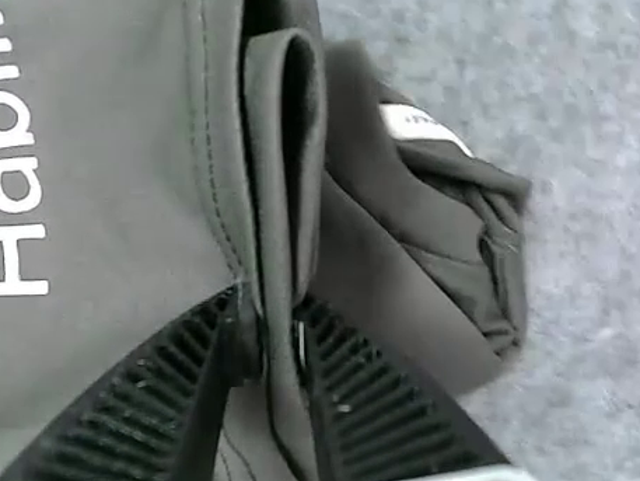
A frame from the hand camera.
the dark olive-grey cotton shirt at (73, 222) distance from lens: 0.155 m
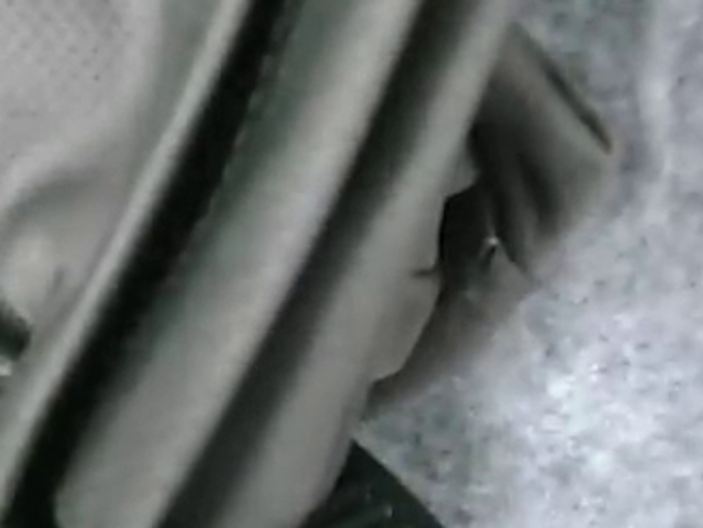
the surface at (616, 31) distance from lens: 0.098 m
